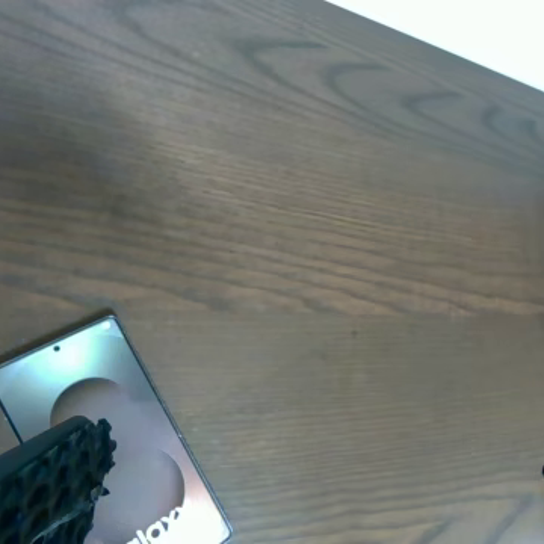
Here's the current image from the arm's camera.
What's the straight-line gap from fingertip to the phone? 251 mm.
